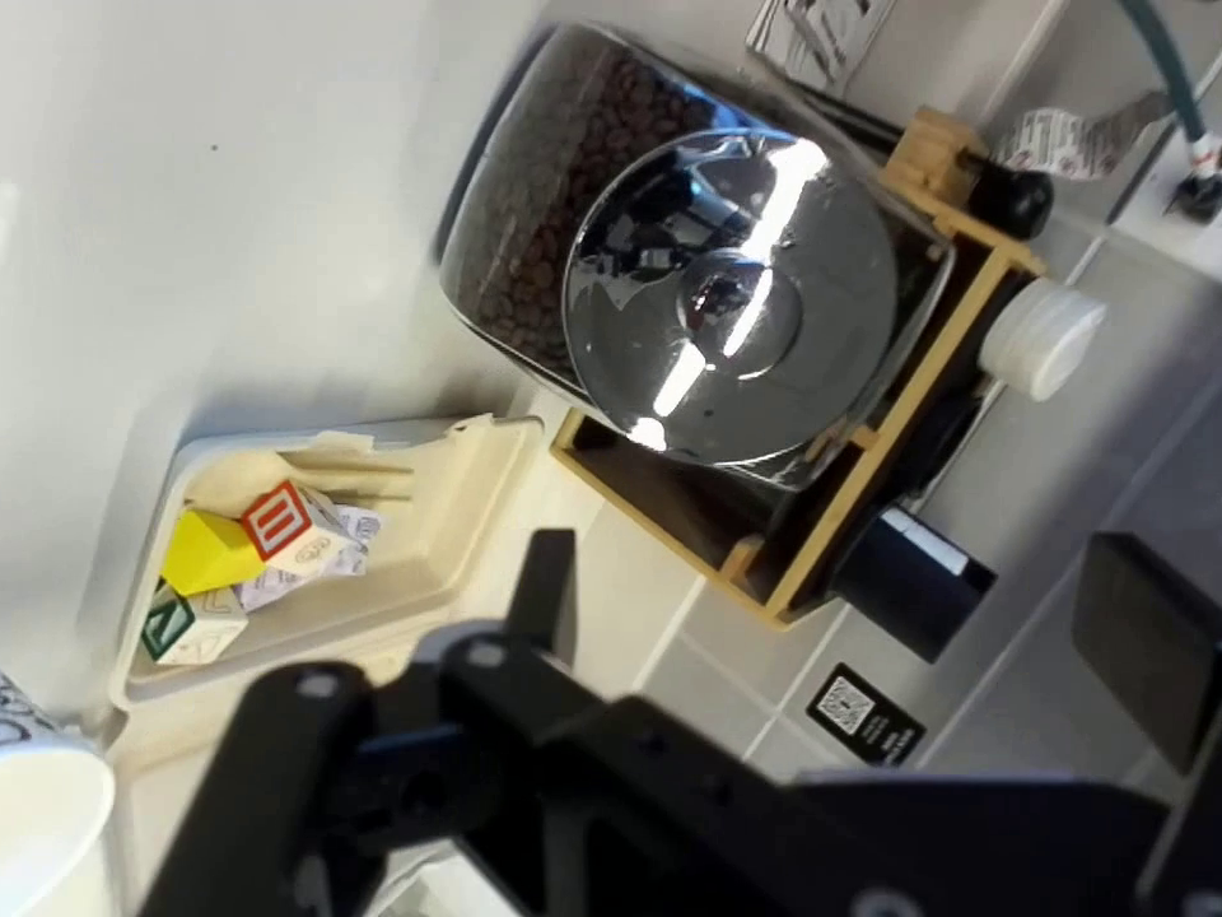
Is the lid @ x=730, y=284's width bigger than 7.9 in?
No
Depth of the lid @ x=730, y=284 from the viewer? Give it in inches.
~14.0 in
